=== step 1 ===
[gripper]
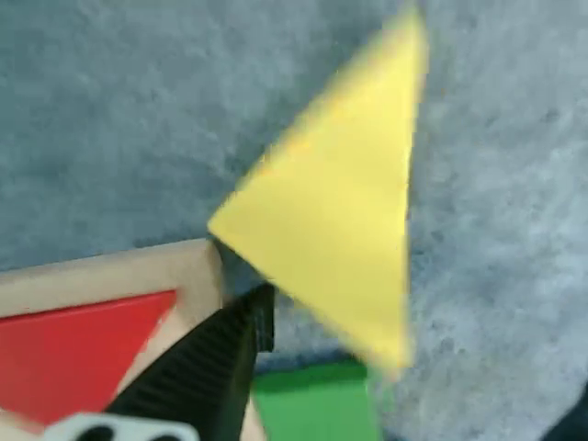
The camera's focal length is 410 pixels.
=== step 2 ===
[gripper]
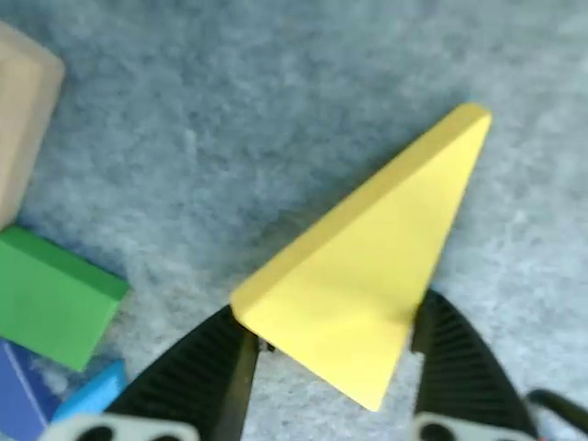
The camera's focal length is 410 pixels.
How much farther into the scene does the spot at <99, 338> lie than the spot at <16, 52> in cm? Approximately 4 cm
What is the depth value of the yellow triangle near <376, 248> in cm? Approximately 10 cm
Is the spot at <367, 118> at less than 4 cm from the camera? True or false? False
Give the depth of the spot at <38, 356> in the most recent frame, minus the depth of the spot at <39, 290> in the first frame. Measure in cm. 2 cm
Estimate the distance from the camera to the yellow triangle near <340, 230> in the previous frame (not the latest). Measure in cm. Approximately 10 cm
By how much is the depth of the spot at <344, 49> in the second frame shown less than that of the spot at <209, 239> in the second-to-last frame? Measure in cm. 3 cm
